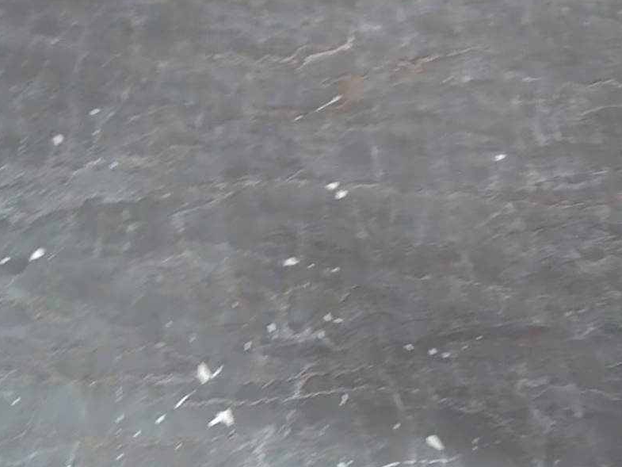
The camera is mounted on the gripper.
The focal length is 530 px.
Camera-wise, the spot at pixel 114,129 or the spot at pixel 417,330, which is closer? The spot at pixel 417,330.
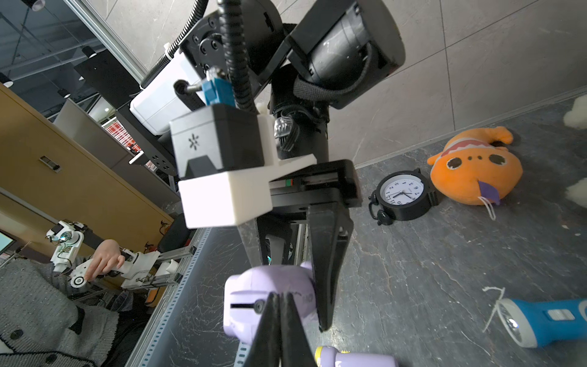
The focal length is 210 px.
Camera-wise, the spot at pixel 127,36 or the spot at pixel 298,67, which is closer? The spot at pixel 298,67.
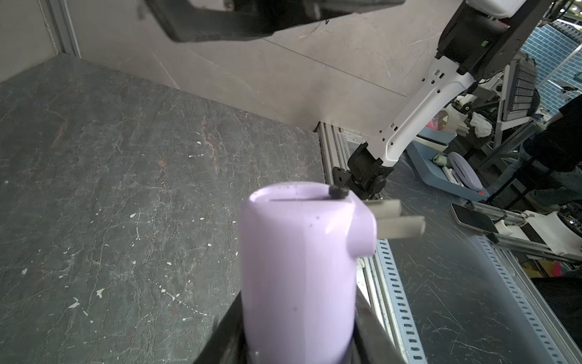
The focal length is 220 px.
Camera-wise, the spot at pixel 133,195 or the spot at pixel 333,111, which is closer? The spot at pixel 133,195.
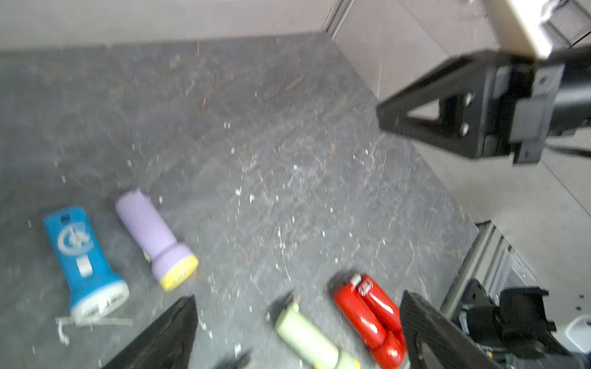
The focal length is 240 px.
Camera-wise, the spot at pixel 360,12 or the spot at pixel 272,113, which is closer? The spot at pixel 272,113.
